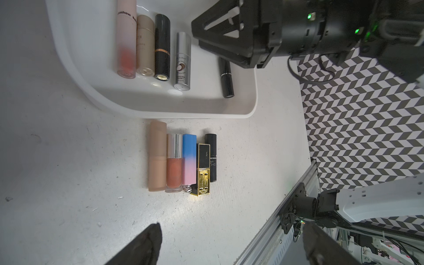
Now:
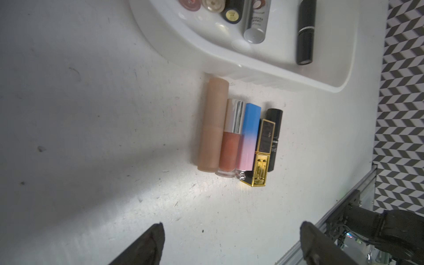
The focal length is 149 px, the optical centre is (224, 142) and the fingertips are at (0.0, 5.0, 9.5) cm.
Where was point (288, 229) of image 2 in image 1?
[244, 227]
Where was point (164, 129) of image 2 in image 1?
[116, 165]
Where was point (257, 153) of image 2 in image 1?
[198, 170]
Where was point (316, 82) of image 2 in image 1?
[231, 115]
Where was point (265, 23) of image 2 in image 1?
[187, 79]
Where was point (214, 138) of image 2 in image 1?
[159, 165]
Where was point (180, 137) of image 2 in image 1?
[131, 168]
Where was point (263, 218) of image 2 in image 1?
[217, 221]
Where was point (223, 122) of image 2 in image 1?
[165, 151]
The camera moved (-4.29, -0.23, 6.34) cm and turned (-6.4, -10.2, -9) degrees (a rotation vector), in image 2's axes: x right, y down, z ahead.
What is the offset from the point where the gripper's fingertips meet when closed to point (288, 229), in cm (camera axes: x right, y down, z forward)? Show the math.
In image 1: (244, 227)
Lens distortion: small
Without the rotation = (244, 227) rotated by (6.4, 10.2, 9) degrees = (258, 212)
Disparity in x = 258 - 288 = -30 px
Pixels from centre = 258 - 224 = 34 px
Depth = (focal length * move right - pixels from centre * move ahead) / disparity = (149 * (-4.29) - 34 * 6.34) / (-30) = (-639.21 - 215.56) / (-30) = -854.77 / (-30) = 28.5 cm
Right of the camera ≈ 12.2 cm
Down from the camera ≈ 15.6 cm
From the fingertips = (right, down, depth) - fingertips = (12.2, 15.6, 28.5) - (0.0, 5.0, 9.5) = (12.2, 10.6, 19.0) cm
Between the fingers? no
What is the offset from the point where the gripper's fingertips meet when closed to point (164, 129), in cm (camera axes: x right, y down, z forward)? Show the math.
In image 1: (116, 165)
Lens distortion: small, but non-square pixels can throw off triangulation
Estimated depth ≈ 13.7 cm
Right of the camera = (x - centre x) * depth / focal length = (164 - 224) * 13.7 / 149 = -5.5 cm
Down from the camera = (y - centre y) * depth / focal length = (129 - 142) * 13.7 / 149 = -1.2 cm
From the fingertips = (right, down, depth) - fingertips = (-5.5, -1.2, 13.7) - (0.0, 5.0, 9.5) = (-5.5, -6.2, 4.2) cm
Between the fingers? no
